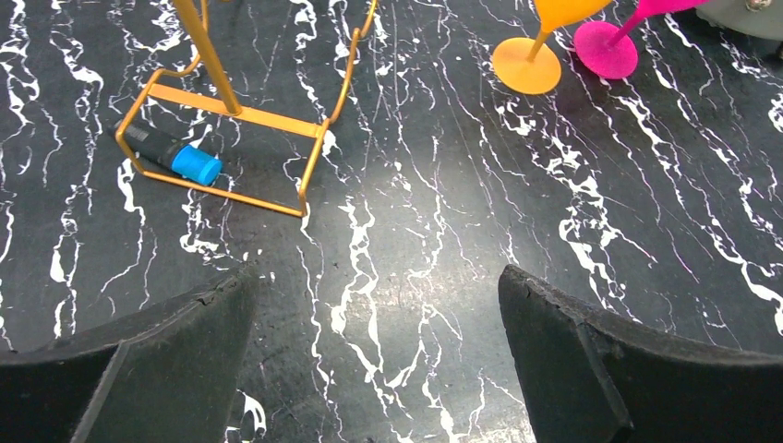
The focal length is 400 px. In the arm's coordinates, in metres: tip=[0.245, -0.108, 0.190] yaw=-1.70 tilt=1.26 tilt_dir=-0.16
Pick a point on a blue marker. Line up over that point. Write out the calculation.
Blue marker: pixel (167, 151)
Going straight down, the gripper lands at: (361, 332)
Offset right in the image ~ -0.168 m
Offset up in the image ~ 0.146 m
Image right, in the arm's axes = (cos(yaw), sin(yaw)) = (cos(-1.70), sin(-1.70)) = (-0.129, -0.992)
Image up, in the arm's axes = (-sin(yaw), cos(yaw)) = (0.992, -0.129)
Move = offset right * image right + offset up * image up = -0.168 * (-0.129, -0.992) + 0.146 * (0.992, -0.129) = (0.167, 0.148) m
New position = tip + move = (0.245, -0.108) + (0.167, 0.148) = (0.412, 0.040) m
Distance to move = sqrt(0.167**2 + 0.148**2) = 0.223 m
Lined up before moving (within 0.02 m)? 0.223 >= 0.02, so no
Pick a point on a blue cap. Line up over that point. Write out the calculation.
Blue cap: pixel (194, 163)
Going straight down, the gripper lands at: (361, 332)
Offset right in the image ~ -0.145 m
Offset up in the image ~ 0.134 m
Image right, in the arm's axes = (cos(yaw), sin(yaw)) = (cos(-1.70), sin(-1.70)) = (-0.129, -0.992)
Image up, in the arm's axes = (-sin(yaw), cos(yaw)) = (0.992, -0.129)
Move = offset right * image right + offset up * image up = -0.145 * (-0.129, -0.992) + 0.134 * (0.992, -0.129) = (0.152, 0.127) m
New position = tip + move = (0.245, -0.108) + (0.152, 0.127) = (0.397, 0.019) m
Distance to move = sqrt(0.152**2 + 0.127**2) = 0.198 m
Lined up before moving (within 0.02 m)? 0.198 >= 0.02, so no
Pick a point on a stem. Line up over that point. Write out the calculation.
Stem: pixel (542, 34)
Going straight down, the gripper lands at: (361, 332)
Offset right in the image ~ 0.165 m
Offset up in the image ~ 0.270 m
Image right, in the arm's axes = (cos(yaw), sin(yaw)) = (cos(-1.70), sin(-1.70)) = (-0.129, -0.992)
Image up, in the arm's axes = (-sin(yaw), cos(yaw)) = (0.992, -0.129)
Move = offset right * image right + offset up * image up = 0.165 * (-0.129, -0.992) + 0.270 * (0.992, -0.129) = (0.247, -0.199) m
New position = tip + move = (0.245, -0.108) + (0.247, -0.199) = (0.492, -0.307) m
Distance to move = sqrt(0.247**2 + (-0.199)**2) = 0.317 m
Lined up before moving (within 0.02 m)? 0.317 >= 0.02, so no
